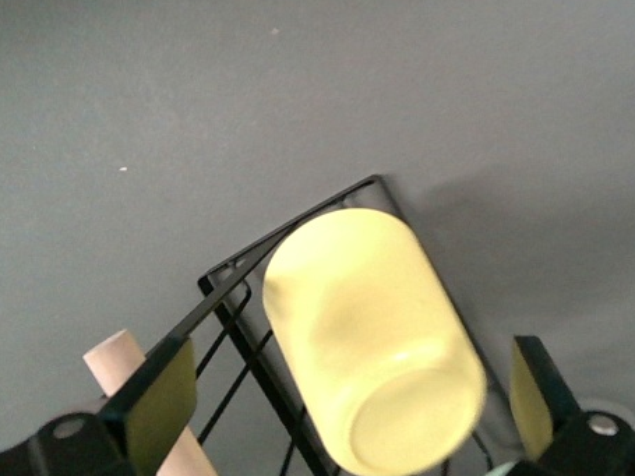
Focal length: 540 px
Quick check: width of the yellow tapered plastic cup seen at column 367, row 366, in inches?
Close to 2.4 in.
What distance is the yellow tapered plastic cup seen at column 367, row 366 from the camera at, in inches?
It's about 6.9 in away.
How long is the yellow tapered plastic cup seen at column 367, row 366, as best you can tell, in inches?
I'd put the yellow tapered plastic cup seen at column 367, row 366 at 3.9 in.
